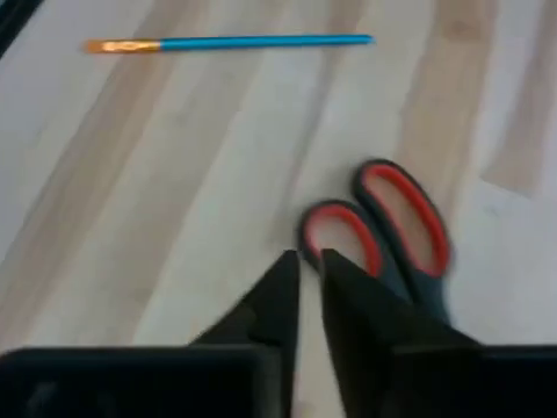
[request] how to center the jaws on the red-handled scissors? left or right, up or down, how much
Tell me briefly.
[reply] Correction is 0.056 m right and 0.046 m down.
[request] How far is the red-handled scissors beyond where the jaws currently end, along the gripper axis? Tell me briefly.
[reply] About 0.071 m along the axis.
